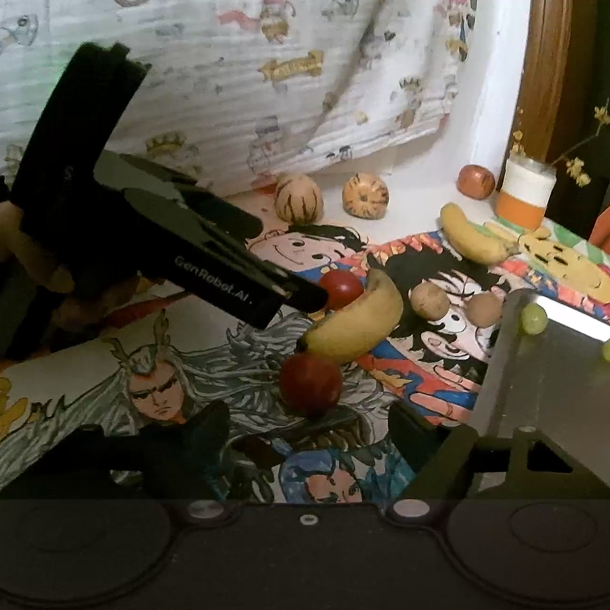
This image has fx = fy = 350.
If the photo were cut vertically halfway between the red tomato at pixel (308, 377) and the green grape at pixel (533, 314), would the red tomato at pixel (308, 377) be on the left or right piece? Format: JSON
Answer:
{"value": "left"}
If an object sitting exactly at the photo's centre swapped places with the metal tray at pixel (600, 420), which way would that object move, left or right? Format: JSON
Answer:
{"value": "right"}
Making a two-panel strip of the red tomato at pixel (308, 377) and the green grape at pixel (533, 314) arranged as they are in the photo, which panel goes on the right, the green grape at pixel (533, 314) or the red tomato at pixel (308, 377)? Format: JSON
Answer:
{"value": "the green grape"}
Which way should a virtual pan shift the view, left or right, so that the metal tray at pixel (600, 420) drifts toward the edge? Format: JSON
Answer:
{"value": "left"}
